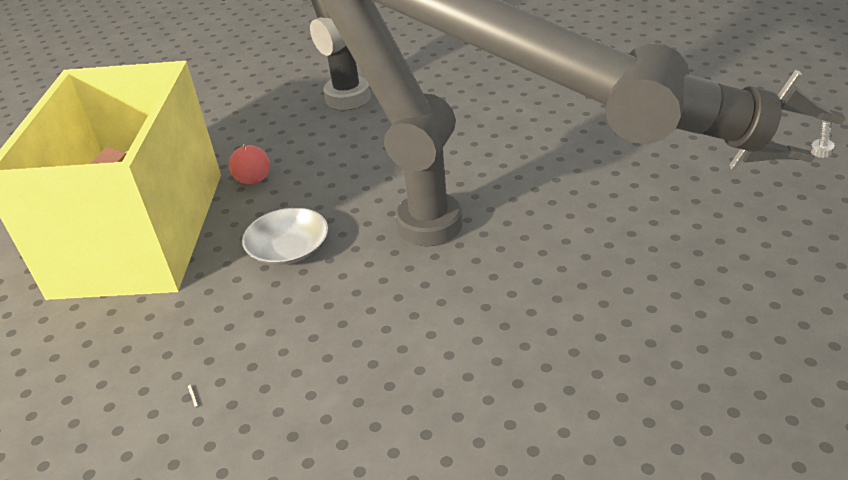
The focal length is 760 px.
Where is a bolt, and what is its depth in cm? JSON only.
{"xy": [823, 143], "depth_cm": 87.4}
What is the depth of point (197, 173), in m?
1.228
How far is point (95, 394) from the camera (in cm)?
97.4
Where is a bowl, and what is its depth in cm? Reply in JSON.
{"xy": [285, 236], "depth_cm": 118.9}
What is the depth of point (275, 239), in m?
1.185
